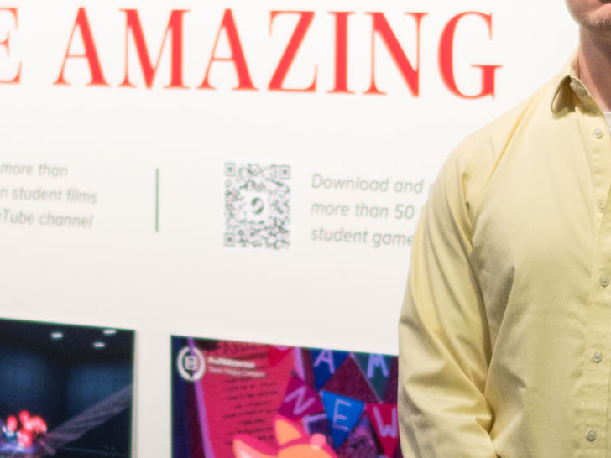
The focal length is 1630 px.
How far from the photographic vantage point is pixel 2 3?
124 inches

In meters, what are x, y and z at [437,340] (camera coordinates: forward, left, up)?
(2.06, -0.16, -0.14)

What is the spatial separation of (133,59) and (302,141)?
14.7 inches

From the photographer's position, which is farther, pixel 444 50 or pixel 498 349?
pixel 444 50

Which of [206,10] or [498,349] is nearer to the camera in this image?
[498,349]

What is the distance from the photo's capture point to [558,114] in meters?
2.07

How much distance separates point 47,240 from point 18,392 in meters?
0.31

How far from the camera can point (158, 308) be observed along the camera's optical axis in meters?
3.10

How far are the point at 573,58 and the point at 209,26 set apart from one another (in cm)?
109

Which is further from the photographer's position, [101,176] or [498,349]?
[101,176]

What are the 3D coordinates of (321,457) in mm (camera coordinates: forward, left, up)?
(2998, -27, -417)

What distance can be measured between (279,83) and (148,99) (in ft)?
0.87

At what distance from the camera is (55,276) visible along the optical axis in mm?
3167

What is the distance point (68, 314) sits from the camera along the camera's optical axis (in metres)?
3.16

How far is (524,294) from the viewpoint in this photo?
2001 millimetres

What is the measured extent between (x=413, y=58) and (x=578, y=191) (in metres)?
0.95

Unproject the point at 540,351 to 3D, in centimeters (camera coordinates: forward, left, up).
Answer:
(199, -28, -15)

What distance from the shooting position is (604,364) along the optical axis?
196 cm

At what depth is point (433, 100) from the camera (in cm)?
291

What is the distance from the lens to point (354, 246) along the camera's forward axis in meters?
2.97

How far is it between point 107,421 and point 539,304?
4.41 ft
